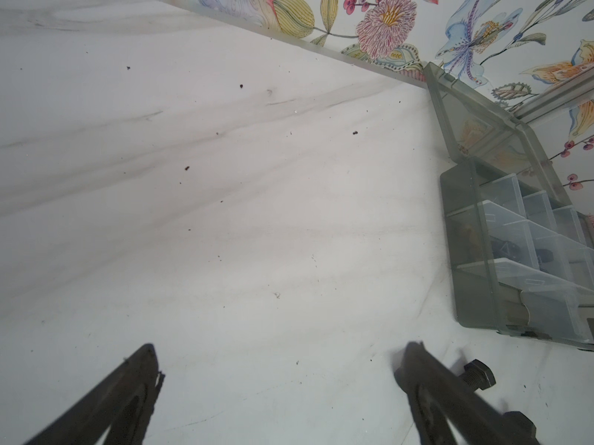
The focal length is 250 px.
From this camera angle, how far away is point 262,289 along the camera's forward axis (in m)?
0.208

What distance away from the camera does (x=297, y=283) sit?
224mm

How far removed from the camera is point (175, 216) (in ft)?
0.626

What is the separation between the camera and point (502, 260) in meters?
0.275

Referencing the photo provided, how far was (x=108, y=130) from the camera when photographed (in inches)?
7.27

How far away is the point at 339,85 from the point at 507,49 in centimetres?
36.2

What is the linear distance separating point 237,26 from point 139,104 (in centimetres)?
15.1

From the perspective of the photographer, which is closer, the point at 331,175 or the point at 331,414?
the point at 331,414

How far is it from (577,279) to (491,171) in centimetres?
23.1

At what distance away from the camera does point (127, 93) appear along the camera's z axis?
0.651 ft

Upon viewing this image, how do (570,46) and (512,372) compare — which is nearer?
(512,372)

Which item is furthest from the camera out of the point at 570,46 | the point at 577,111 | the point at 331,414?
the point at 577,111

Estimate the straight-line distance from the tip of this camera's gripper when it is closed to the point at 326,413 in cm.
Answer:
14.7

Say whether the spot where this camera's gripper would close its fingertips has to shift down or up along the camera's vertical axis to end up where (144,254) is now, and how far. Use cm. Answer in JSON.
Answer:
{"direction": "up", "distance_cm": 2.6}

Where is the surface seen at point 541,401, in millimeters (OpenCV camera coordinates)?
(299, 206, 332)

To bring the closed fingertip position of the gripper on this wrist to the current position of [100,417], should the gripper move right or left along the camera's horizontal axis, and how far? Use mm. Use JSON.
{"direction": "left", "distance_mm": 46}

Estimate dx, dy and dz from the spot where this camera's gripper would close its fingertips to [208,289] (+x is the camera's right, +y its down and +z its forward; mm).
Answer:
(-62, 0, 92)

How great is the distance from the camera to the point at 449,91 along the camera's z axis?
1.473ft

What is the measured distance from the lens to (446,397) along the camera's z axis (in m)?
0.075

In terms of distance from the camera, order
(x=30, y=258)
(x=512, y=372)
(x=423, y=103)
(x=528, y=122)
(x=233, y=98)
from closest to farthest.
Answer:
(x=30, y=258)
(x=233, y=98)
(x=512, y=372)
(x=423, y=103)
(x=528, y=122)

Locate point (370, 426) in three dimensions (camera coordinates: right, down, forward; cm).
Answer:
(6.1, 16.2, 21.9)

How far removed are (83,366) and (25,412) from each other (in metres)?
0.029

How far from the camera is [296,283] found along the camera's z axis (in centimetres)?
22.3

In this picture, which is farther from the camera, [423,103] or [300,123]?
[423,103]

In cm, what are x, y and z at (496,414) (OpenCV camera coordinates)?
(5.0, 4.5, 6.7)

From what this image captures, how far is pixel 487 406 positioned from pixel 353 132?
288mm

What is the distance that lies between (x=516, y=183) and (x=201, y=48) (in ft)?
1.360
